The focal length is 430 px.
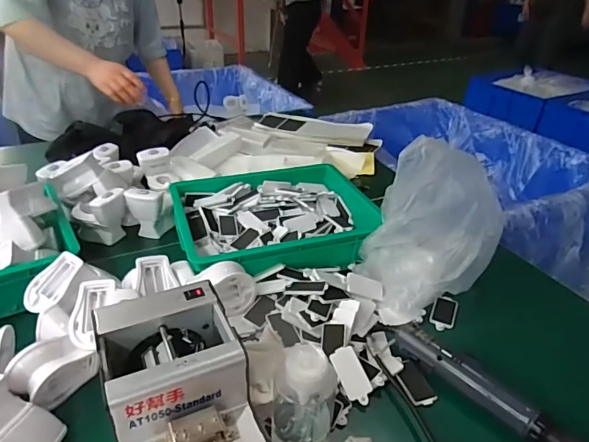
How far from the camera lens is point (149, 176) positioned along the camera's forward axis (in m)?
0.882

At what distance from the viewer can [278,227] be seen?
77.1 centimetres

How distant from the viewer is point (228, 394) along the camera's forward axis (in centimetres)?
41.3

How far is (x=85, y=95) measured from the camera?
1.181 metres

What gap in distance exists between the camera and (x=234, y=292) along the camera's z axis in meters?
0.598

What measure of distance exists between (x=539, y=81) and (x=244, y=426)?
2656 mm

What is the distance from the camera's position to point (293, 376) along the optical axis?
1.318 ft

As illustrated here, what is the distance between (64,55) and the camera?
37.77 inches

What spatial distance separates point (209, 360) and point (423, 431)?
10.43 inches

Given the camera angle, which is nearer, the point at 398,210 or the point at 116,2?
the point at 398,210

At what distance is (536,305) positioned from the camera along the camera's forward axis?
2.345ft

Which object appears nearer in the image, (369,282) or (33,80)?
(369,282)

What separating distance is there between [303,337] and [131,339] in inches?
9.14

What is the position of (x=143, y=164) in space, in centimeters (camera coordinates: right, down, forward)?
(-31.1, -11.5, 87.7)

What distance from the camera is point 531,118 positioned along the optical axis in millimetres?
2234

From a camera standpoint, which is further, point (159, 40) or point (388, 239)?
point (159, 40)

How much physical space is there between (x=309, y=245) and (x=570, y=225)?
0.645 metres

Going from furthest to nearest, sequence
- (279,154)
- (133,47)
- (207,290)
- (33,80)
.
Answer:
(133,47), (33,80), (279,154), (207,290)

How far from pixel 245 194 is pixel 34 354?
0.440m

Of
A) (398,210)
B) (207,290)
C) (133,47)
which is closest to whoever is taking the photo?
(207,290)

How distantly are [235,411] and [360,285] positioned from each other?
0.971 feet

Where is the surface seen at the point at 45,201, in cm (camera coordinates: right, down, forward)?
(-40.3, -3.1, 68.2)

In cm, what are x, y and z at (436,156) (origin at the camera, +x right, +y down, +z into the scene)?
(19.8, -9.0, 61.5)
